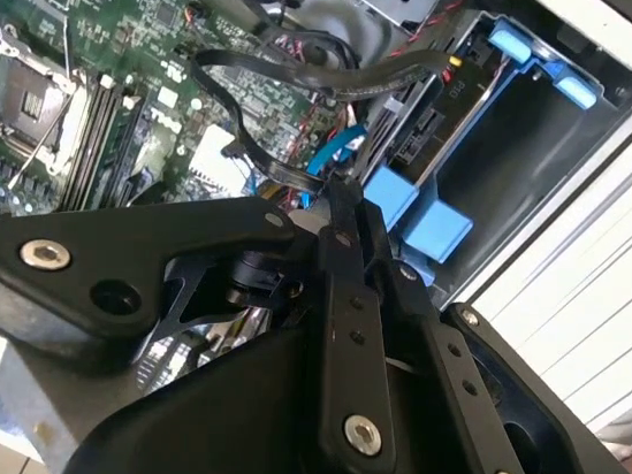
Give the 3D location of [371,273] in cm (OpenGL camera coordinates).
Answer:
(1.6, -1.0, -12.9)

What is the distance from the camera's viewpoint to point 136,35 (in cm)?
33.5

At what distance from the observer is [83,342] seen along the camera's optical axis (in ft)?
0.218

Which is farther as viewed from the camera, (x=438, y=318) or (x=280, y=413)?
(x=438, y=318)

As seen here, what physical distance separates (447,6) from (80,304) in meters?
0.216

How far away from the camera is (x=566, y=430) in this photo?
3.43 inches

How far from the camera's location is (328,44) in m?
0.305

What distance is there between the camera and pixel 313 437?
6.4 centimetres

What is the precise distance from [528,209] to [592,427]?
0.376 m

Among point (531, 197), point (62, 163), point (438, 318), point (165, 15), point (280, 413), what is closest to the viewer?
point (280, 413)

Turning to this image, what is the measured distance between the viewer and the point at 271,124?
1.121 feet

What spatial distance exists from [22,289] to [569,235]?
385mm

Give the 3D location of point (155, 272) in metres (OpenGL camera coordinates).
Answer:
(-0.027, -0.006, -0.079)

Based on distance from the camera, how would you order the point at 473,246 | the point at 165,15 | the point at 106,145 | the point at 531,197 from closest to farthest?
1. the point at 531,197
2. the point at 473,246
3. the point at 165,15
4. the point at 106,145

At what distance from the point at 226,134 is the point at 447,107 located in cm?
20.7

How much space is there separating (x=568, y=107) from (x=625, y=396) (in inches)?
13.71

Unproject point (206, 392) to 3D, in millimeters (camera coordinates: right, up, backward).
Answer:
(-16, -23, -69)

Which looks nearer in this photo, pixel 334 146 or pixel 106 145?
pixel 334 146

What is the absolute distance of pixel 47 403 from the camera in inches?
2.51

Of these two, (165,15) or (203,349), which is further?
(203,349)

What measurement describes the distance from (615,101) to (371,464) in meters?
0.176

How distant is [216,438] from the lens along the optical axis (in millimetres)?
63

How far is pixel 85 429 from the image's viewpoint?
0.063 metres
